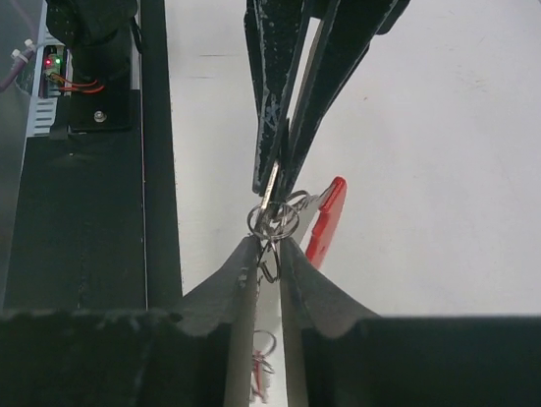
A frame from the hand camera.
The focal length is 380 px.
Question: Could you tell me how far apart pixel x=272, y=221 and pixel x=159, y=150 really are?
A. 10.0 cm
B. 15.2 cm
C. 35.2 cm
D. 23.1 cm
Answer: C

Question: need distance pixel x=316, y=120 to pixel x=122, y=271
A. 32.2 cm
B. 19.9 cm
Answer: A

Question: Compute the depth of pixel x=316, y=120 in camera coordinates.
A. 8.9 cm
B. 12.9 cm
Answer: B

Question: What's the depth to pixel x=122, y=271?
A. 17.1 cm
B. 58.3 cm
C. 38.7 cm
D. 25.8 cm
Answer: C

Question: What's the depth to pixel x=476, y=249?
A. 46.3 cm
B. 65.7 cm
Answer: A

